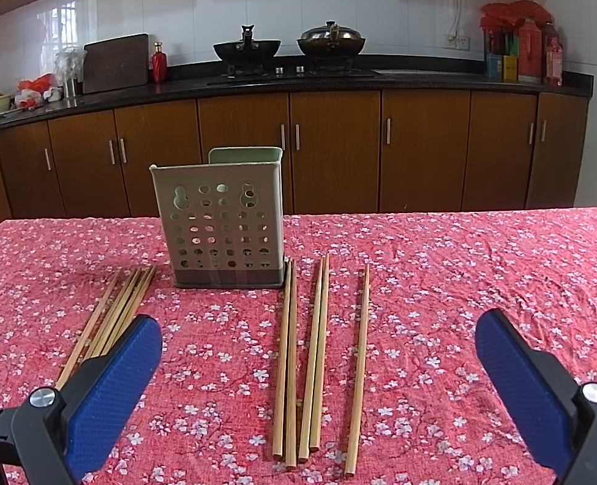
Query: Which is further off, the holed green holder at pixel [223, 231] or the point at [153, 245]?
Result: The point at [153, 245].
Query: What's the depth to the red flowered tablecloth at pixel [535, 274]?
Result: About 40.6 centimetres.
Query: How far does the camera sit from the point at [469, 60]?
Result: About 187.9 centimetres.
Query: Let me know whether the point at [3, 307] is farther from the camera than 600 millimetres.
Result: No.
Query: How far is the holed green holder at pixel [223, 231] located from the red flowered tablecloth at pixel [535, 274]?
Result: About 37.8 centimetres.
